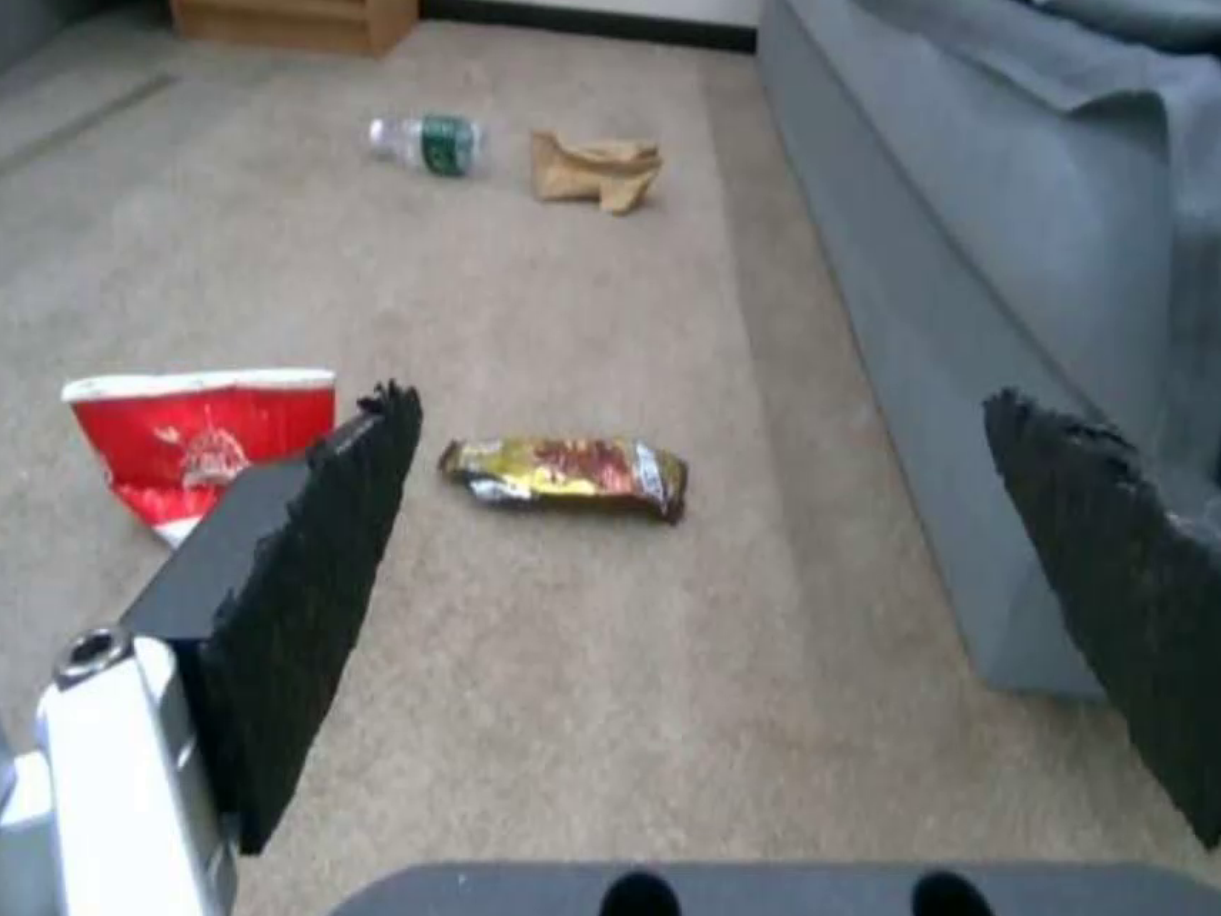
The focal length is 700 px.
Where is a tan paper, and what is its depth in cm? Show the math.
Pixel: (606, 171)
Edges: (532, 168), (653, 180)
Apparent span = sqrt((653 - 532)^2 + (180 - 168)^2) = 122 px
Real span: about 17.1 cm
Distance = focal length * real span / apparent span = 700 * 17.1 / 122 = 98.1 cm
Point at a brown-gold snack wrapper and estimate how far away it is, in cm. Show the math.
Pixel: (517, 471)
Edges: (440, 457), (686, 485)
Apparent span = sqrt((686 - 440)^2 + (485 - 457)^2) = 248 px
Real span: about 20.4 cm
Distance = focal length * real span / apparent span = 700 * 20.4 / 248 = 57.6 cm
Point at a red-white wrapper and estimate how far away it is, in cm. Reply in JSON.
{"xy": [174, 435], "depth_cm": 48.2}
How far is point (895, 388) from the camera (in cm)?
65.0
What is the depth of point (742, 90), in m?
1.474
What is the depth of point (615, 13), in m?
1.673
